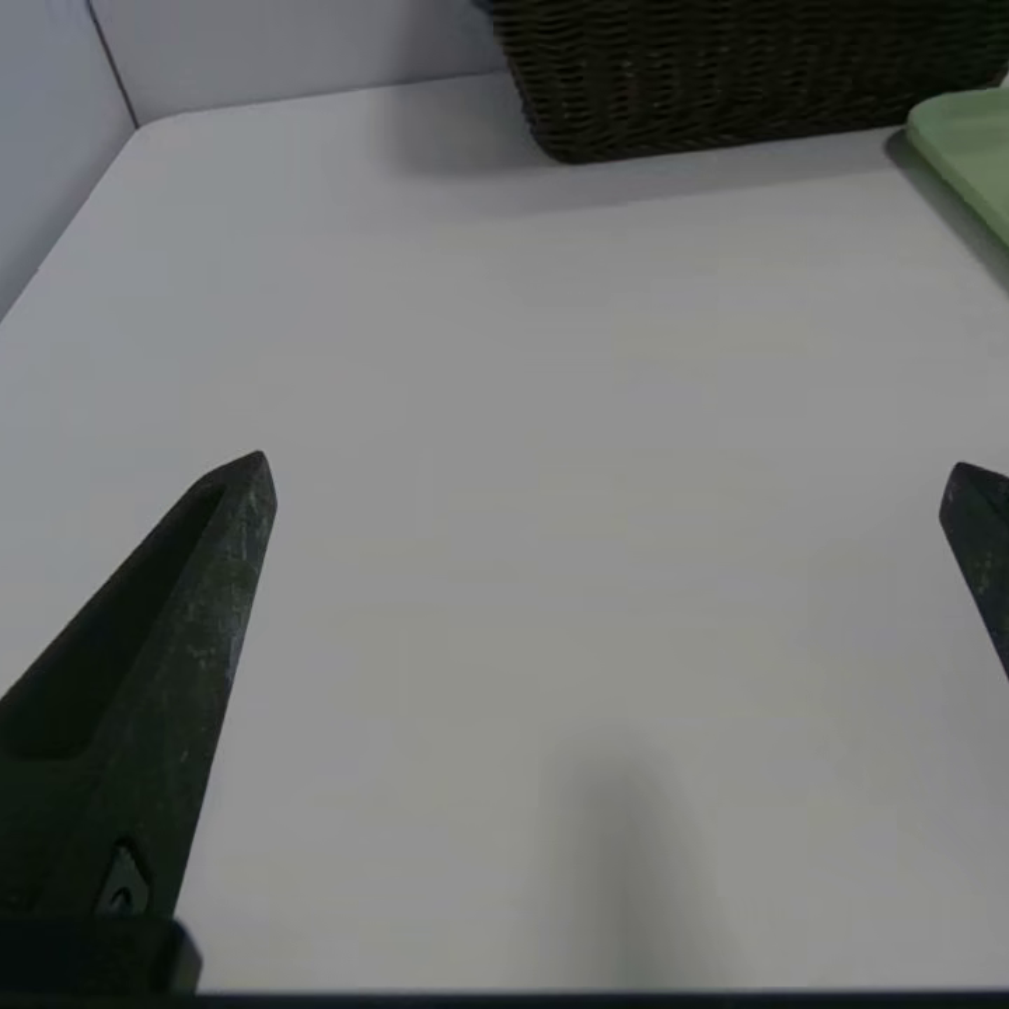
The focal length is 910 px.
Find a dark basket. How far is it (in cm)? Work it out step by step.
Location: (646, 74)
Edges: (516, 81), (997, 81)
Size in the image = 997 − 516 = 481 px
Physical size ≈ 23.4 cm
Depth = focal length × physical size / size in the image = 910 × 23.4 / 481 = 44.3 cm
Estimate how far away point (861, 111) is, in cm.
44.0
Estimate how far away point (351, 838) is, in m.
0.202
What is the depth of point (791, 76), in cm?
42.3
